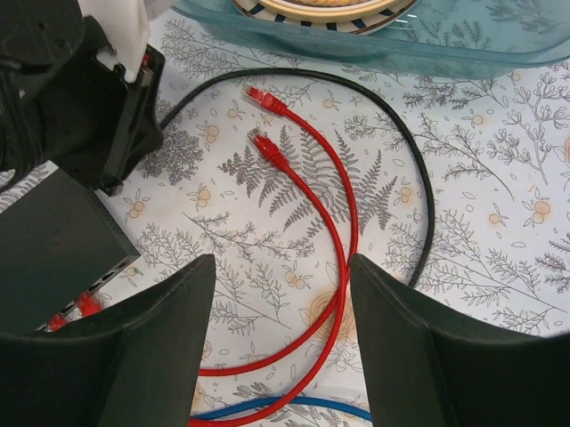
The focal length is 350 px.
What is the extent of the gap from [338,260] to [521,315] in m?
0.158

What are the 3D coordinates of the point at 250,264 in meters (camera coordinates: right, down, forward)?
(-0.030, 0.041, 0.304)

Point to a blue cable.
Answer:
(308, 401)

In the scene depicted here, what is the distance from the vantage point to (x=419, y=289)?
0.295 m

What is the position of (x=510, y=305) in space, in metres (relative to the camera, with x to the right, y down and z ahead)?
(0.188, 0.074, 0.289)

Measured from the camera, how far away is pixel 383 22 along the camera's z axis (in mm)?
284

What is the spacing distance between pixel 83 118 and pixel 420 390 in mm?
203

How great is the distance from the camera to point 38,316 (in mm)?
283

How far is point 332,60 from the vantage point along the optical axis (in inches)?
12.65

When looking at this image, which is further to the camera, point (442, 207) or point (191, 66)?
point (191, 66)

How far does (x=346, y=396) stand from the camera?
286 mm

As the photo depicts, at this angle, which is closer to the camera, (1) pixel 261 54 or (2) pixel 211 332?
(2) pixel 211 332

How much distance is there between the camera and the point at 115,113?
204mm

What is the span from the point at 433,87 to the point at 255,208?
0.643 feet

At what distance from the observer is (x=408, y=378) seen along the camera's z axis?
0.257 ft

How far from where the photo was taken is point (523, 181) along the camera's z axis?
0.990 ft

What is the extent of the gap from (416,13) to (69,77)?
30.3 centimetres
